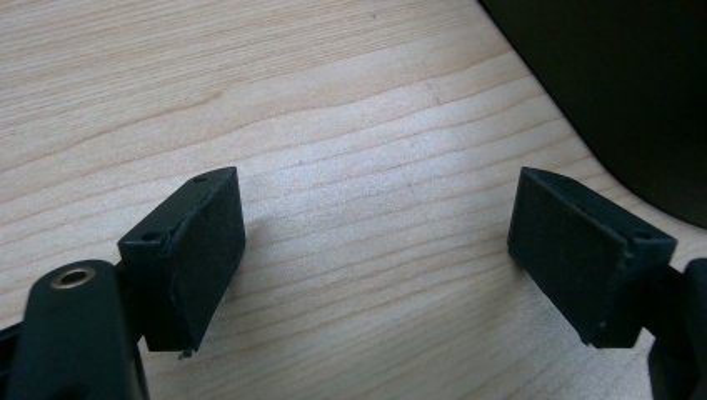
1. From the camera, how far is the surface at x=342, y=169?
Relative to the camera, the surface at x=342, y=169 sits at a depth of 0.113 meters.
2. Need depth of the surface at x=34, y=27 from the camera.
The surface at x=34, y=27 is at a depth of 0.137 meters.
3. What's the distance to the surface at x=571, y=82 from the camera position?
The image puts the surface at x=571, y=82 at a depth of 0.114 meters.
4. Depth of the surface at x=396, y=202 from the viewer?
The camera sees the surface at x=396, y=202 at a depth of 0.109 meters.
5. Given 0.13 meters, is the surface at x=197, y=272 nearer the camera than that? Write 1 for yes and 0 for no.
1
